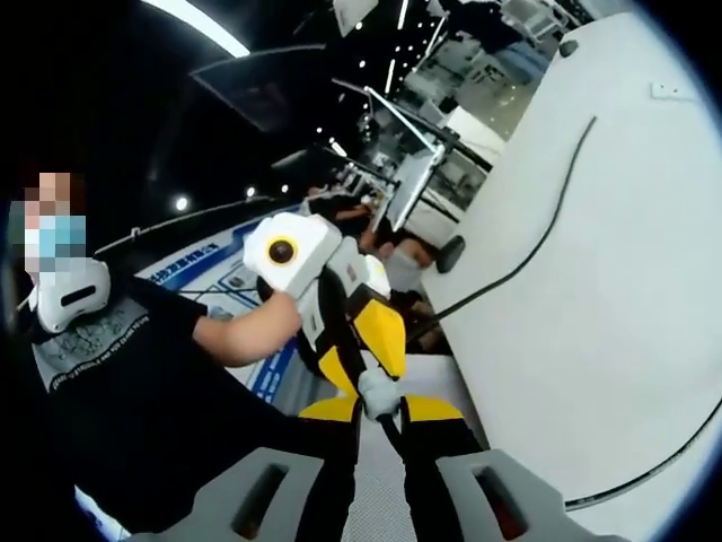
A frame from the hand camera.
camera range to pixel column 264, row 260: 18.6cm
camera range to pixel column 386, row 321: 14.3cm
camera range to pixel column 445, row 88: 357.5cm
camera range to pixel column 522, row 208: 36.0cm
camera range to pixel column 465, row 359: 33.7cm
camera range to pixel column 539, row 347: 22.1cm
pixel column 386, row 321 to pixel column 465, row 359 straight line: 25.7cm
